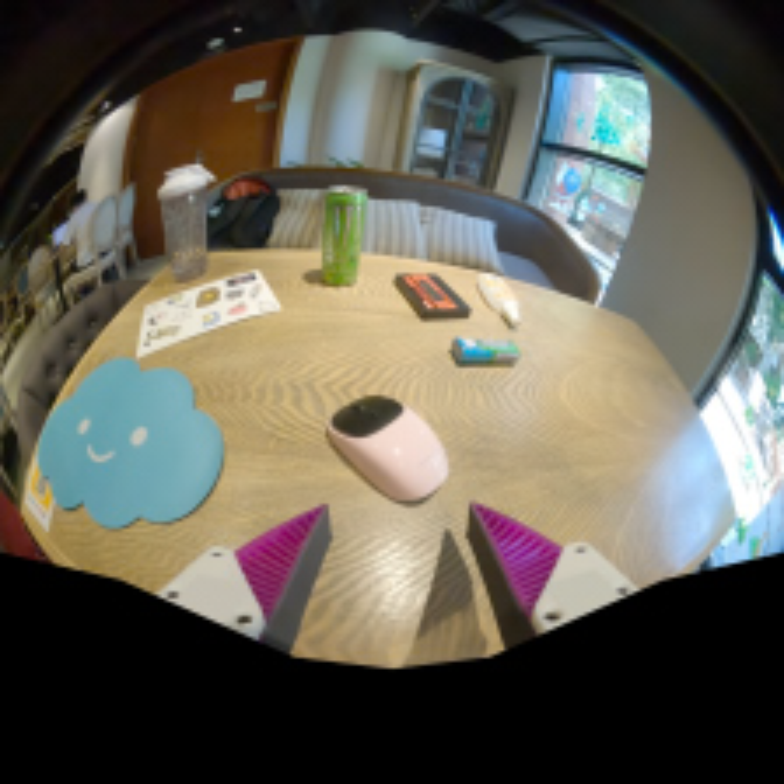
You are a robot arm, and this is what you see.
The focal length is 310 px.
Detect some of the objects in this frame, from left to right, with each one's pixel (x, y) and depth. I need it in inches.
- clear plastic tumbler: [183, 194]; 12.2 in
- white sticker sheet: [190, 313]; 14.1 in
- black backpack: [243, 215]; 40.2 in
- striped cushion: [299, 225]; 42.9 in
- green can: [344, 208]; 14.0 in
- pink computer mouse: [383, 439]; 9.0 in
- striped cushion: [393, 229]; 42.4 in
- black and orange box: [428, 295]; 17.0 in
- striped cushion: [449, 236]; 43.4 in
- blue battery pack: [467, 351]; 13.4 in

